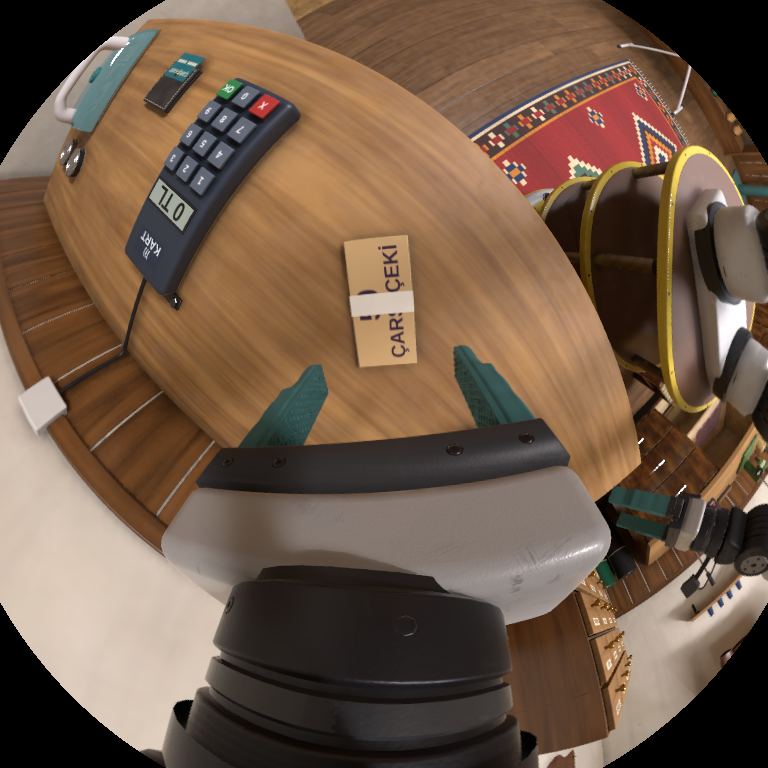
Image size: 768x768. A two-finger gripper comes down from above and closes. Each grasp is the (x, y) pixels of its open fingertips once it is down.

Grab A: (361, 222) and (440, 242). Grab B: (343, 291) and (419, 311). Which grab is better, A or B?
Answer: B

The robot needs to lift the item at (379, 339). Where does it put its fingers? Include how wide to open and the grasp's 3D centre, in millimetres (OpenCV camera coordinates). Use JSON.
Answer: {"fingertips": [[343, 307], [420, 300]], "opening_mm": 90, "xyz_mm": [-3, -92, 296]}

